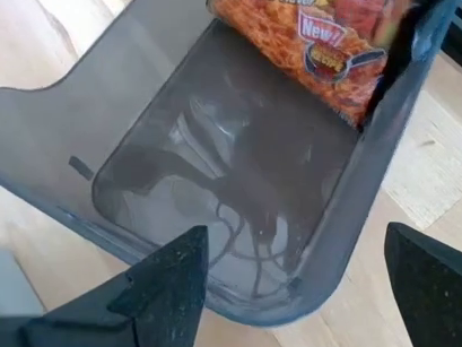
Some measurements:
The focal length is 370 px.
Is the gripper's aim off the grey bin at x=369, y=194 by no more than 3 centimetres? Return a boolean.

False

